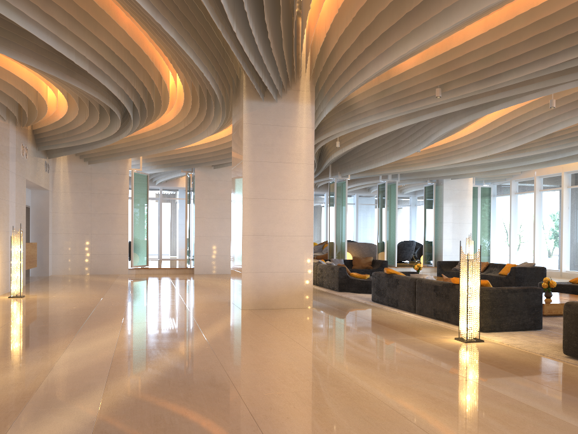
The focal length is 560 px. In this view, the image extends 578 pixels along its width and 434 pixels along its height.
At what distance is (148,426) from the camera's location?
11.6 feet

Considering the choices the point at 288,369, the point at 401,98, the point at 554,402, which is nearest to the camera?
the point at 554,402

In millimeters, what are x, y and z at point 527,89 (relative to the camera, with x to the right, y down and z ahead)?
(3671, -1954, 8637)

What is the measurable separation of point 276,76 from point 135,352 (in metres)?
4.99

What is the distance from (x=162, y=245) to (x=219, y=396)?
22404 mm

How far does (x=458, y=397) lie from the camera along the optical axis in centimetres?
418

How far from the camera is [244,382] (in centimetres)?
462

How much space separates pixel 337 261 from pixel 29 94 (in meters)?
9.40

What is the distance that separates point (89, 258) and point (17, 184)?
548 cm

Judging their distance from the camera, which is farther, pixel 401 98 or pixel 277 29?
pixel 401 98

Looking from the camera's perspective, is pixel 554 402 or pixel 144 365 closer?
pixel 554 402

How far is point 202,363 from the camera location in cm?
536

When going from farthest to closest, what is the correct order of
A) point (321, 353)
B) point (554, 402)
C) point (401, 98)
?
point (401, 98) > point (321, 353) > point (554, 402)

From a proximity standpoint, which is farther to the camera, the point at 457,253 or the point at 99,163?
the point at 457,253

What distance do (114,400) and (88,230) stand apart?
49.4ft

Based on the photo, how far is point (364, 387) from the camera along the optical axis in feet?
14.7

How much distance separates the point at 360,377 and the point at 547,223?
16.8m

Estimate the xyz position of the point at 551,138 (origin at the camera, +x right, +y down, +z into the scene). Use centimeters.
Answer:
(653, -195, 1390)

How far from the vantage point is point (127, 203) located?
61.0ft

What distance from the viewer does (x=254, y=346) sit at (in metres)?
6.20

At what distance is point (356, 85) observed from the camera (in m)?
8.57

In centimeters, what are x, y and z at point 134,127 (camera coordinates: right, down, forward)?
(-342, -198, 1280)

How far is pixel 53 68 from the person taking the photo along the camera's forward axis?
8313mm
